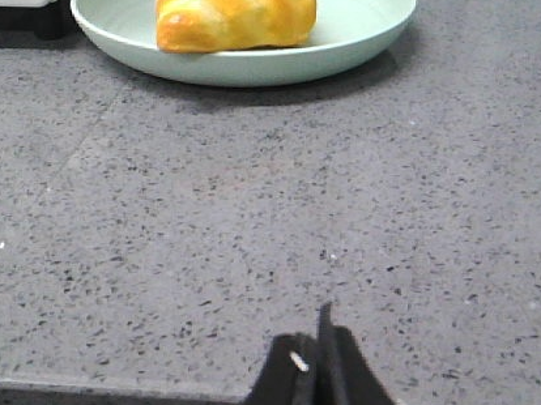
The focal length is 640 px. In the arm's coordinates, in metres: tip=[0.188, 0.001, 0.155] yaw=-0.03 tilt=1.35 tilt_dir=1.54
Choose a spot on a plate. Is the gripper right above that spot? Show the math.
Plate: pixel (365, 5)
Where the gripper would land: below the image
Error right in the image ~ 0.036 m
Error up in the image ~ 0.331 m
Image right, in the arm's axes = (cos(yaw), sin(yaw)) = (cos(-0.03), sin(-0.03)) = (1.000, -0.030)
Image up, in the arm's axes = (-sin(yaw), cos(yaw)) = (0.030, 1.000)
Move = error right * image right + error up * image up = 0.036 * (1.000, -0.030) + 0.331 * (0.030, 1.000) = (0.046, 0.330) m
New position = tip + move = (0.188, 0.001) + (0.046, 0.330) = (0.234, 0.331) m
Length of the move = sqrt(0.046**2 + 0.330**2) = 0.333 m
Lined up (within 0.02 m)? 0.333 >= 0.02, so no
